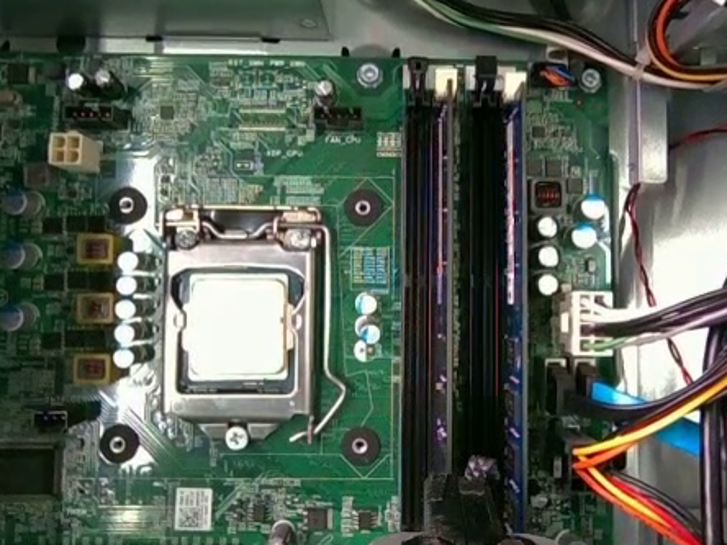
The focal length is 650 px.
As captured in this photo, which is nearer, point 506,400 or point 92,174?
point 506,400

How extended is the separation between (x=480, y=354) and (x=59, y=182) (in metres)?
0.145

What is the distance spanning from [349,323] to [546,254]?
0.066m

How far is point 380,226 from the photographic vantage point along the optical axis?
0.210 metres

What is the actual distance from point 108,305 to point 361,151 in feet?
0.301

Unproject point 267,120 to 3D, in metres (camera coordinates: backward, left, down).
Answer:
(-0.213, 0.031, -0.050)

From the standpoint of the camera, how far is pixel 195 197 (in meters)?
0.213

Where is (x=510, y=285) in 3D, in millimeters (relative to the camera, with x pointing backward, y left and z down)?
(-189, -43, 4)

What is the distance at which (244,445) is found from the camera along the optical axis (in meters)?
0.208

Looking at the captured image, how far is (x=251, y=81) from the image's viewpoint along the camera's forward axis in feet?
0.700

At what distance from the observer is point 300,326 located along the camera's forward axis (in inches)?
8.09

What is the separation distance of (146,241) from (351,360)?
2.97 inches

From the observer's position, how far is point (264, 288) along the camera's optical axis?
205mm

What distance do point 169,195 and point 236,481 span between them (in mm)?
93

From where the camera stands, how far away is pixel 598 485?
0.566 ft

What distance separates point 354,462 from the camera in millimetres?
207

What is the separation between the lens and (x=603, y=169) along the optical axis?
0.680 feet

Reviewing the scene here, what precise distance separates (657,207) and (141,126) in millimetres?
177

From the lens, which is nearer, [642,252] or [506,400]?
[506,400]

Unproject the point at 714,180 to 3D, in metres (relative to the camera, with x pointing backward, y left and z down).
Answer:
(-0.220, -0.126, -0.033)
